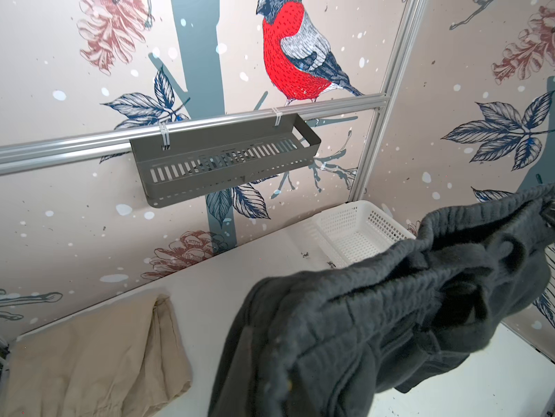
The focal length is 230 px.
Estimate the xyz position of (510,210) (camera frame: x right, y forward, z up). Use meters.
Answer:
(0.159, 0.171, -0.001)

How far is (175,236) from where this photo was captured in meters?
0.67

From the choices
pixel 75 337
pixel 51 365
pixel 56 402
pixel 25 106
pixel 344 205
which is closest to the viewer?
pixel 25 106

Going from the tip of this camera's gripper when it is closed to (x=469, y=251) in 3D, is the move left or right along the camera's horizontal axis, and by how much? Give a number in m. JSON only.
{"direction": "right", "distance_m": 0.122}

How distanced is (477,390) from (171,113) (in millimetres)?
890

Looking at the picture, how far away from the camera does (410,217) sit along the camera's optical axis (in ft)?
2.91

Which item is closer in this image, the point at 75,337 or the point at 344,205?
the point at 75,337

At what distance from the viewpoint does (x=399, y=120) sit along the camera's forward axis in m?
0.82

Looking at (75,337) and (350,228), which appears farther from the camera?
(350,228)

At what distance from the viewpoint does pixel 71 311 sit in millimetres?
593

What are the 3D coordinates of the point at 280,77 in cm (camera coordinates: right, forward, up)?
(0.6, 60.6, 31.9)

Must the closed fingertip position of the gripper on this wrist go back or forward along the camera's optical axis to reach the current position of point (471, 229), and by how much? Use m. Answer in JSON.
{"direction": "forward", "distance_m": 0.076}

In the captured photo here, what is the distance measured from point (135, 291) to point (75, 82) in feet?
1.66

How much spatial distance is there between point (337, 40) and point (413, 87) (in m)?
0.30

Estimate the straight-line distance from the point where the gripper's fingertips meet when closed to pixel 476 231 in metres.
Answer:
0.17

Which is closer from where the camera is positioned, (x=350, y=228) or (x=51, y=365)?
(x=51, y=365)

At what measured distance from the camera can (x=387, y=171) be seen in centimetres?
91.5

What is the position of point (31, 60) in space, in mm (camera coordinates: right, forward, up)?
(-394, 343, 220)

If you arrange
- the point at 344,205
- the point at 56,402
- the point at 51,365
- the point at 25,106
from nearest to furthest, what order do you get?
the point at 25,106, the point at 56,402, the point at 51,365, the point at 344,205

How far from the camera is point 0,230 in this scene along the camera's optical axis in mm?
424

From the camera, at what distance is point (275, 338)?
88mm

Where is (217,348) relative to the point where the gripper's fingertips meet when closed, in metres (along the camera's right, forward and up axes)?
(-0.139, 0.466, -0.264)

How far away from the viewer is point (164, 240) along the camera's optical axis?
655 millimetres

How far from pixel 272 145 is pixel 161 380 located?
0.56m

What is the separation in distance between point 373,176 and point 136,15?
2.900 feet

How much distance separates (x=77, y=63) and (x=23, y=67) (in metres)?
0.07

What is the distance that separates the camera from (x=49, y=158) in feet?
1.26
